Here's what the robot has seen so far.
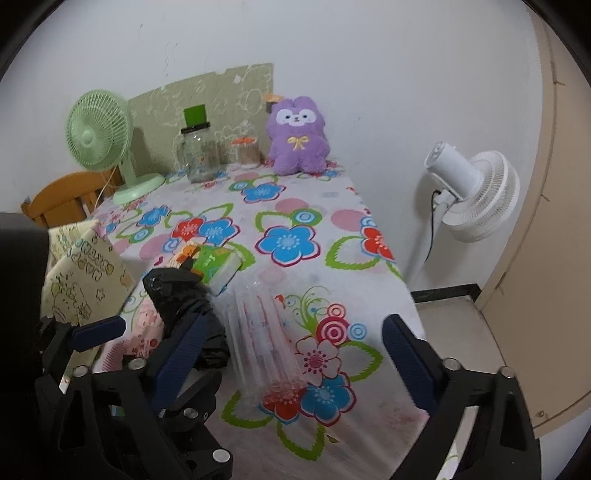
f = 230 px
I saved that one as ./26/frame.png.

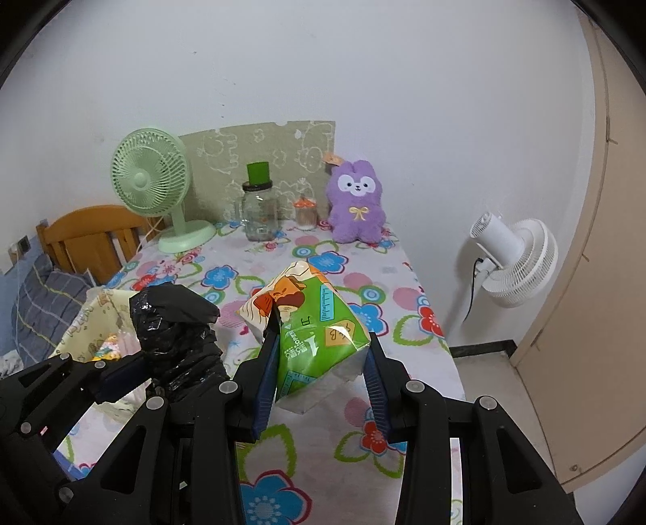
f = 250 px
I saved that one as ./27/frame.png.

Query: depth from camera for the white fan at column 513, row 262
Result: 542 millimetres
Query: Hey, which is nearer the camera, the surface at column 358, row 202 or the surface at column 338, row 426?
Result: the surface at column 338, row 426
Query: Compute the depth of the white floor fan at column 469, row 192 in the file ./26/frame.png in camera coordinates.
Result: 444 millimetres
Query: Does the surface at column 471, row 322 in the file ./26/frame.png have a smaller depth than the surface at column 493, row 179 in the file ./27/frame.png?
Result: no
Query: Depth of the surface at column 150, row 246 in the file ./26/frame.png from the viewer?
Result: 301 millimetres
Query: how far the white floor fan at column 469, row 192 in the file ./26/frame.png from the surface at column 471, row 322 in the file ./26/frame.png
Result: 865 millimetres
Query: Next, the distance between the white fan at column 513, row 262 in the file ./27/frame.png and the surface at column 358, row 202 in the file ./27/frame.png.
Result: 470 millimetres
